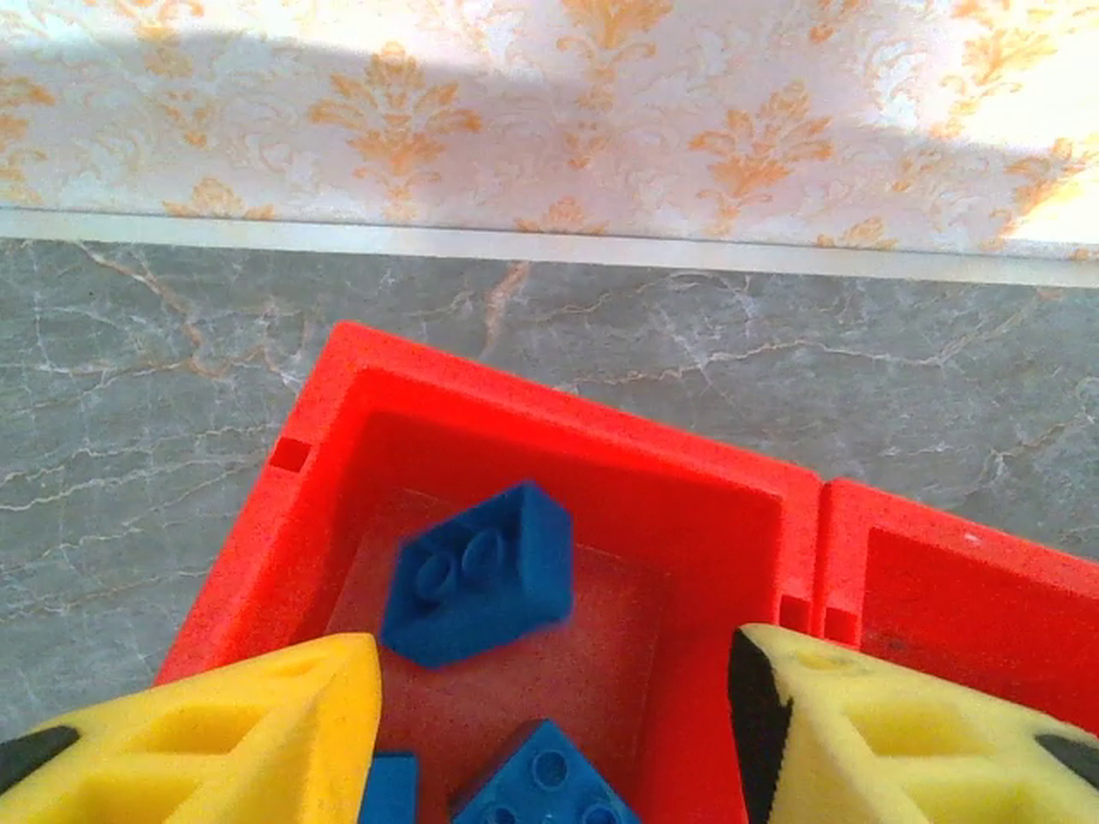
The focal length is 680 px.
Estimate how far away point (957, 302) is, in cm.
29.5
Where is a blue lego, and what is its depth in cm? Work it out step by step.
Position in the image: (486, 575)
Endpoints: (381, 629), (570, 538)
Apparent size = sqrt((570 - 381)^2 + (629 - 538)^2) = 210 px
Real size ≈ 5.6 cm
Depth = focal length * real size / apparent size = 680 * 5.6 / 210 = 18.1 cm
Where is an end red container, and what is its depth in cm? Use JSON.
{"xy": [696, 531], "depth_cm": 17.8}
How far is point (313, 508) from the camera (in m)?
0.150
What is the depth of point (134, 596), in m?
0.196
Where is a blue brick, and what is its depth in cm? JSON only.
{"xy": [395, 771], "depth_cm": 15.6}
